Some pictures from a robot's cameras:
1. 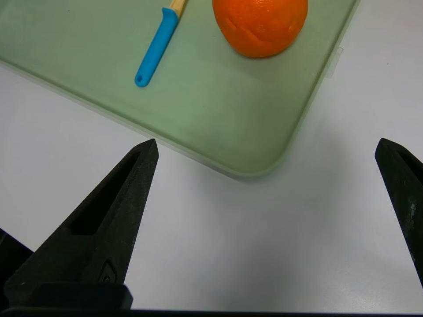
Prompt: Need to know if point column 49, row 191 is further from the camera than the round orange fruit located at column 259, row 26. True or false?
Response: true

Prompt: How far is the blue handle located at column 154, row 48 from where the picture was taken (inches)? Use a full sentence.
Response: The blue handle located at column 154, row 48 sits 10.9 inches from the camera.

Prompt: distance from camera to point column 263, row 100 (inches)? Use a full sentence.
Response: Relative to the camera, point column 263, row 100 sits at a depth of 9.6 inches.

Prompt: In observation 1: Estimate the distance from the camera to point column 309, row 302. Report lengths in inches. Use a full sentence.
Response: The camera is separated from point column 309, row 302 by 7.9 inches.

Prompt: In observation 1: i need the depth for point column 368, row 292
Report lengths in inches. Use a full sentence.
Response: The range from the camera to point column 368, row 292 is 7.5 inches.

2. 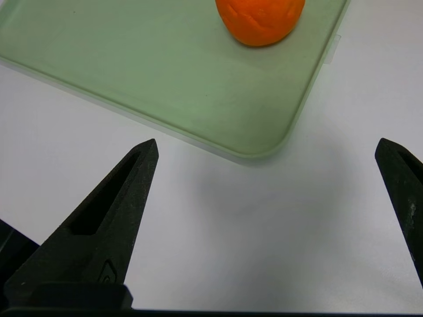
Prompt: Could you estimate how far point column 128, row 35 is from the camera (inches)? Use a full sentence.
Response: Point column 128, row 35 has a depth from the camera of 12.3 inches.

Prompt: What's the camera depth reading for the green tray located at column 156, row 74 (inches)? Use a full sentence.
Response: Measured from the camera, the green tray located at column 156, row 74 is 11.3 inches away.

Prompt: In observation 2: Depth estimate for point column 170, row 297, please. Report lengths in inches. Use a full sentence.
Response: Measured from the camera, point column 170, row 297 is 8.9 inches away.

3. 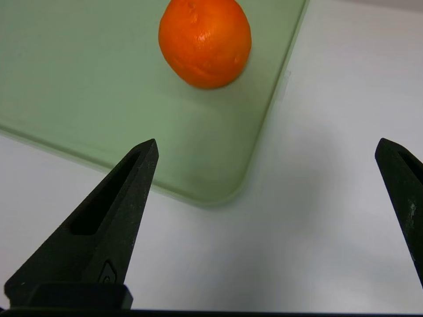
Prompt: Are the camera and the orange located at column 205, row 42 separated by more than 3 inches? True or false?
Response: true

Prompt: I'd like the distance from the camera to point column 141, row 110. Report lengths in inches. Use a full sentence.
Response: In this image, the depth of point column 141, row 110 is roughly 11.1 inches.

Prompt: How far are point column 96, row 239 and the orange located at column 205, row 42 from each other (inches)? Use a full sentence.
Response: Measured point to point, point column 96, row 239 and the orange located at column 205, row 42 are 6.6 inches apart.

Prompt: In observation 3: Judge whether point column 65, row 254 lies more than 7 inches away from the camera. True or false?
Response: false

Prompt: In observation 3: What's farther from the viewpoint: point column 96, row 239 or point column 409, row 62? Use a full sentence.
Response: From the camera's viewpoint, the farther of point column 96, row 239 and point column 409, row 62 is point column 409, row 62.

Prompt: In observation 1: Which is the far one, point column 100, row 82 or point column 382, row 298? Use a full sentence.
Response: Of point column 100, row 82 and point column 382, row 298, the more remote from the camera is point column 100, row 82.

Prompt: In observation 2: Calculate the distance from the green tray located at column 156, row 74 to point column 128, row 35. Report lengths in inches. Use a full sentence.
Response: The vector from the green tray located at column 156, row 74 to point column 128, row 35 has a length of 2.5 inches.

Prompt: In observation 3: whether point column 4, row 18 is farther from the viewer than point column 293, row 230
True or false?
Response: true

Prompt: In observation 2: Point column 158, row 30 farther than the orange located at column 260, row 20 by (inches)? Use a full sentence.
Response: The camera's distance to point column 158, row 30 is greater than its distance to the orange located at column 260, row 20 by 3.5 inches.

